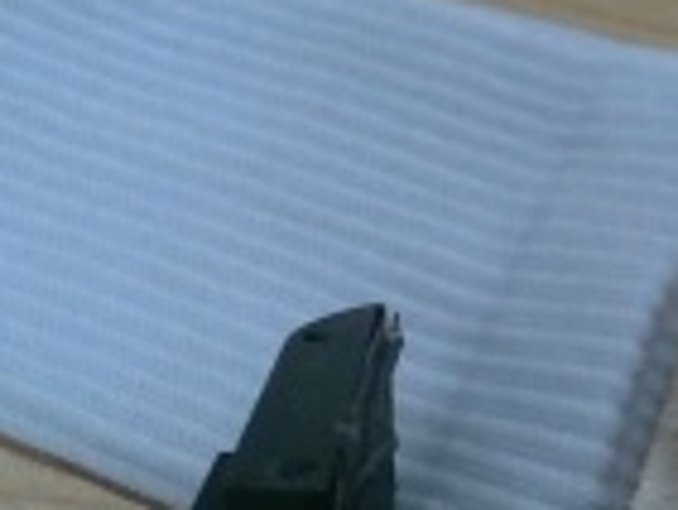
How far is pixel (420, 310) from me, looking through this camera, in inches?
~5 inches
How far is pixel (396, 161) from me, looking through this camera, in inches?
~5 inches
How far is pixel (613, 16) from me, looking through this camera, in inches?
~5 inches
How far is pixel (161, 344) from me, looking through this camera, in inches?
~5 inches
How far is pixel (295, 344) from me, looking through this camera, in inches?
~4 inches
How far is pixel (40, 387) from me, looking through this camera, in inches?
~5 inches
